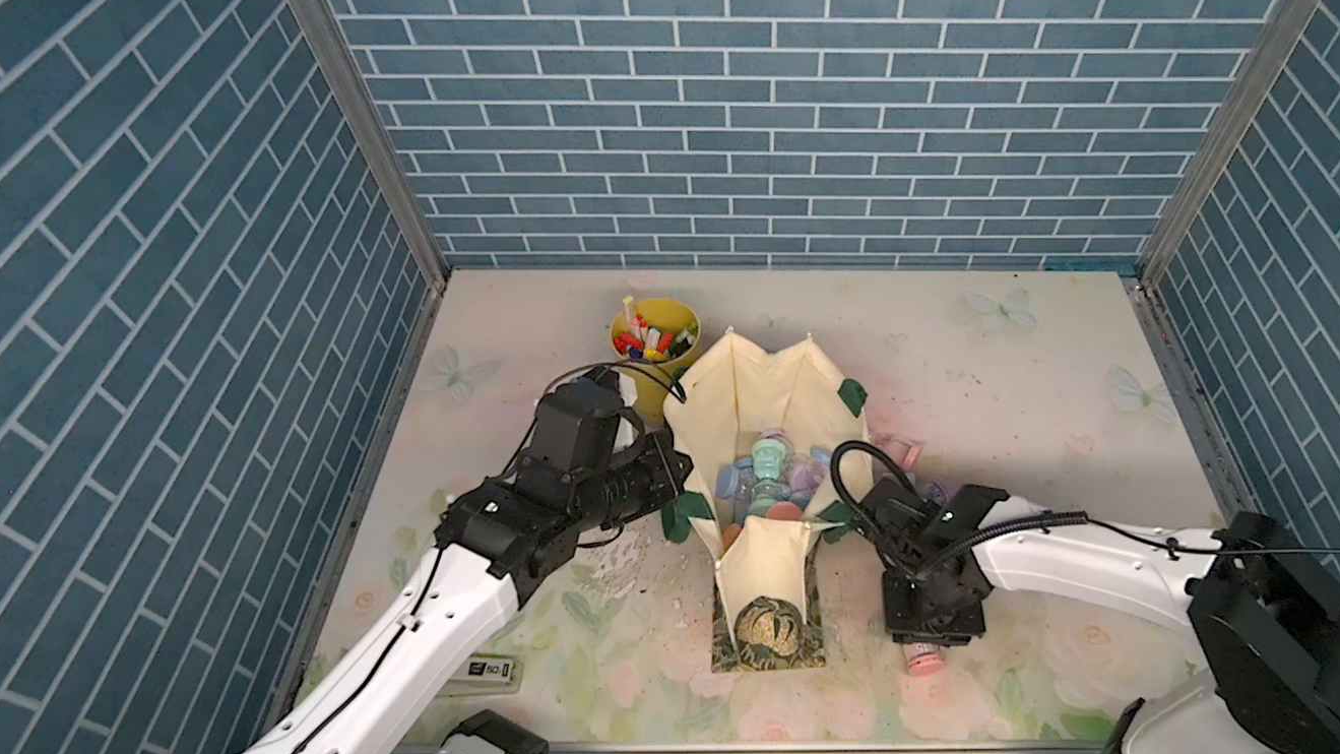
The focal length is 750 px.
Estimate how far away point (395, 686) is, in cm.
45.0
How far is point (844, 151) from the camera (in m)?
1.091
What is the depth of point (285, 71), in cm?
88.1
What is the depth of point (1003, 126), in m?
1.066
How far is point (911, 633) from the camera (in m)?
0.761
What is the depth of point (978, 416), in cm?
107.4
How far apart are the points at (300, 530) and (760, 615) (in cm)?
57.0
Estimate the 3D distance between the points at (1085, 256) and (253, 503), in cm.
123.2
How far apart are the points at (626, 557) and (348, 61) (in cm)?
72.8
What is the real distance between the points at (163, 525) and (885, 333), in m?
0.889
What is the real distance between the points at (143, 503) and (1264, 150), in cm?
132.7
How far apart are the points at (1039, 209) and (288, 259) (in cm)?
104.7
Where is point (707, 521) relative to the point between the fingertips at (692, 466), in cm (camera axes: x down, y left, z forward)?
4.6, -2.0, -4.7
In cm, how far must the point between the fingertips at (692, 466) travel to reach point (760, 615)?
18.9
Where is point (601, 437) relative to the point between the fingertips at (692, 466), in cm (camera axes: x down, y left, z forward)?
-5.6, 5.4, -18.4
